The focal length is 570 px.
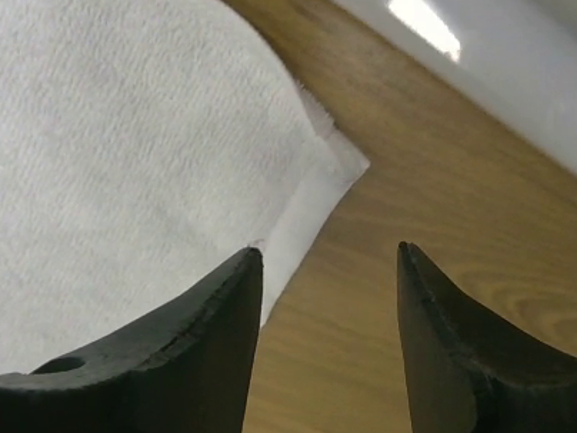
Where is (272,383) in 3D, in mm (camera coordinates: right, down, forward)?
(-6, 65, 225)

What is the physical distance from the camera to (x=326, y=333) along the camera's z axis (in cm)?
21.7

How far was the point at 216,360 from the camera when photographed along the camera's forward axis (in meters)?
0.10

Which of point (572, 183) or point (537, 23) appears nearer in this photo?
point (537, 23)

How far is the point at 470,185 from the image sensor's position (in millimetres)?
194

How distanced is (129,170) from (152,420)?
0.13 metres

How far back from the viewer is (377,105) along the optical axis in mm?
180

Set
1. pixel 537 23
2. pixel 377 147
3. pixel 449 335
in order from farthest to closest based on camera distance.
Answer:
pixel 377 147 > pixel 537 23 > pixel 449 335

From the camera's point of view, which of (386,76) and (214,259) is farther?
(214,259)

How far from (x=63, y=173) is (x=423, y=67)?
0.12 m

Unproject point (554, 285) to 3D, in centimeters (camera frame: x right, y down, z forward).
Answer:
(10.5, 2.7, 21.5)

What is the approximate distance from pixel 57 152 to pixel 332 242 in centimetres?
9.3

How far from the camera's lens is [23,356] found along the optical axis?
21.1 centimetres

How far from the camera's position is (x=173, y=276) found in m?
0.20

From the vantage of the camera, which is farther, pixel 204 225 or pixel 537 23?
pixel 204 225

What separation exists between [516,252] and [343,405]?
0.09 meters

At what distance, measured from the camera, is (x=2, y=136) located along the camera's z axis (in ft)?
0.58

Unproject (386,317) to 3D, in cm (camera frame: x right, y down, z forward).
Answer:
(3.8, 3.9, 21.6)

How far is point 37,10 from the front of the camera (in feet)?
0.53

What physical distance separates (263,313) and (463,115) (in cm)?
10.0

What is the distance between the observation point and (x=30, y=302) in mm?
202

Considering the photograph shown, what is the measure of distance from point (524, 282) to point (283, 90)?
0.12 meters

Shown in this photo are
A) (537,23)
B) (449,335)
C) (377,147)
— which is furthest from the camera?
(377,147)
